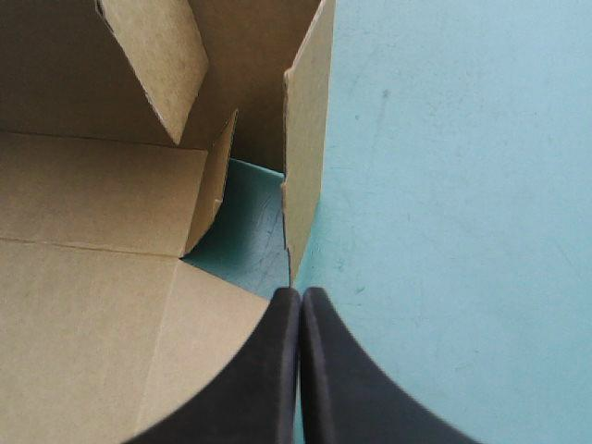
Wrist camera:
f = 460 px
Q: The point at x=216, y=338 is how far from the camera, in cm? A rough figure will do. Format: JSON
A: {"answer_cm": 33}
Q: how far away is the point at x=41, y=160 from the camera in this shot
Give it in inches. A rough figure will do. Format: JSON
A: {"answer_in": 15}
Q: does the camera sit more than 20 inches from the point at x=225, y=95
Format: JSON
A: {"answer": false}
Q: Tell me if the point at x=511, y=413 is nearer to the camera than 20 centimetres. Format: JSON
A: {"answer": false}
